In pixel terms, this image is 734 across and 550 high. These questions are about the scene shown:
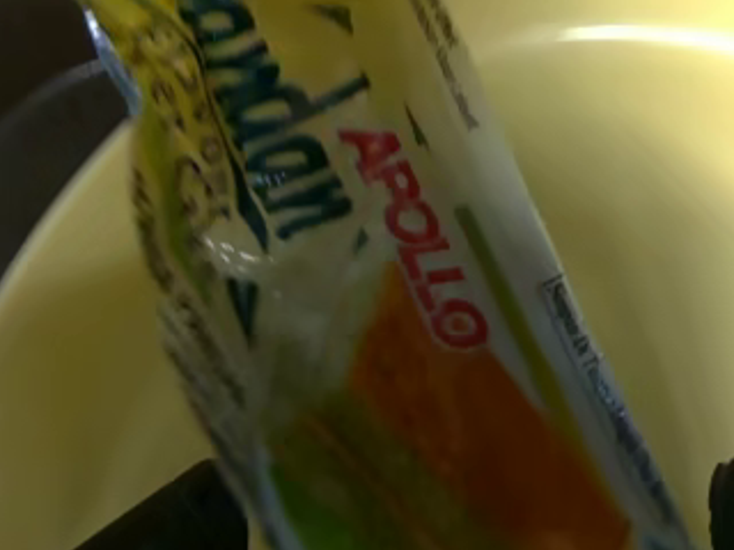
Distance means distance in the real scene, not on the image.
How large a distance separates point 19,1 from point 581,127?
0.307 ft

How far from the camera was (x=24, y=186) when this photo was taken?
0.123 meters

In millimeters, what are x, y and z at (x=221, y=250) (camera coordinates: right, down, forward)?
(-17, -3, 92)

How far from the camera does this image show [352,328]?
0.302 ft

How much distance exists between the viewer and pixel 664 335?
0.355 feet

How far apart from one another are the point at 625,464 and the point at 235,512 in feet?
0.167

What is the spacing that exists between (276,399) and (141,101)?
38 mm

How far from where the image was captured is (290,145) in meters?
0.090

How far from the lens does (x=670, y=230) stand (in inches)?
4.32

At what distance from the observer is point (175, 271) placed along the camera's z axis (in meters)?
0.093

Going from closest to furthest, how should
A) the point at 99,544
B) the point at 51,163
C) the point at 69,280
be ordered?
the point at 99,544 → the point at 69,280 → the point at 51,163

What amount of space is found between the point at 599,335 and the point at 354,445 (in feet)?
0.136

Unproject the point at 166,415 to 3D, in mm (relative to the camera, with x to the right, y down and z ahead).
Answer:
(-27, 19, 109)

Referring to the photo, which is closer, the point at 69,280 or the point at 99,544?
the point at 99,544

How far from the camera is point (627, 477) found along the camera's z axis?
8.9 centimetres

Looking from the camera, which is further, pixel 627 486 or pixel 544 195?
pixel 544 195

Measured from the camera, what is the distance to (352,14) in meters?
0.088

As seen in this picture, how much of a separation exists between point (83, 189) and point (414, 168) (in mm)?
42

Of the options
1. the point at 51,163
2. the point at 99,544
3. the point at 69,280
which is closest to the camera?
the point at 99,544

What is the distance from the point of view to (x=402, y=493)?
91 millimetres

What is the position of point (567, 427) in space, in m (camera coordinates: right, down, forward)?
(0.025, 0.019, 0.089)

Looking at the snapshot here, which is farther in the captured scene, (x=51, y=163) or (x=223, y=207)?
(x=51, y=163)
